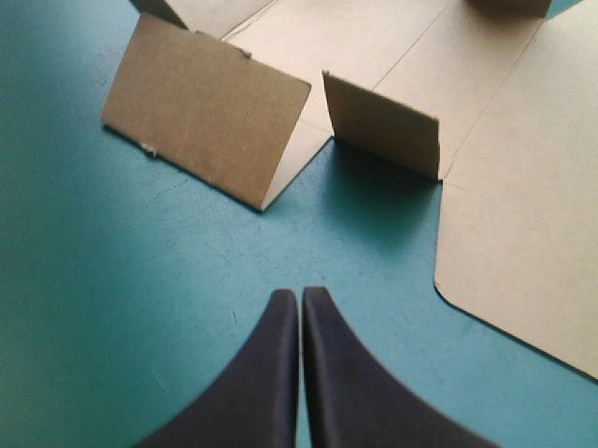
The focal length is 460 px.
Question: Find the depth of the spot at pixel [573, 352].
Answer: 28.0 cm

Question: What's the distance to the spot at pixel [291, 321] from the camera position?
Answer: 9.8 cm

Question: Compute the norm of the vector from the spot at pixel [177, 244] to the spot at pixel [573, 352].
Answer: 26.3 cm

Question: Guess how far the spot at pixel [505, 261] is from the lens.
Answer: 32.1 cm

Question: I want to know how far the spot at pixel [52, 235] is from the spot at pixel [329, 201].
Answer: 20.3 cm

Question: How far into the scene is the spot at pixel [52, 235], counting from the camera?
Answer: 33.6 cm

